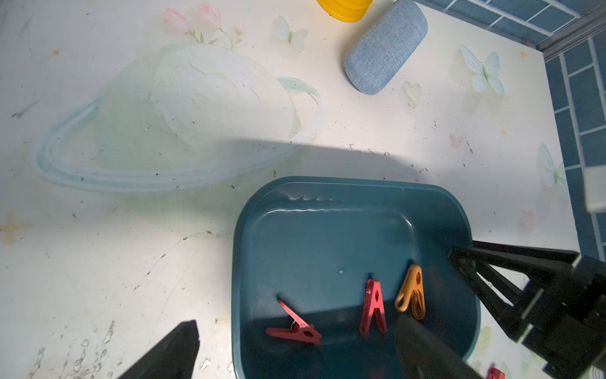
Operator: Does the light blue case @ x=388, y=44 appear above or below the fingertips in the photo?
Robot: above
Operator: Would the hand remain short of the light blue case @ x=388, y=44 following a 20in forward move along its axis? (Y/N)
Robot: N
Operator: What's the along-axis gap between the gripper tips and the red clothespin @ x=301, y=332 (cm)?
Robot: 7.1cm
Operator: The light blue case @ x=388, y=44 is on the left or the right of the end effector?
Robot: right
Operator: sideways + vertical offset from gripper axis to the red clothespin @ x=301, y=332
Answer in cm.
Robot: right 0.5cm / down 11.4cm
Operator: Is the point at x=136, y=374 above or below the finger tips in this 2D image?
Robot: below
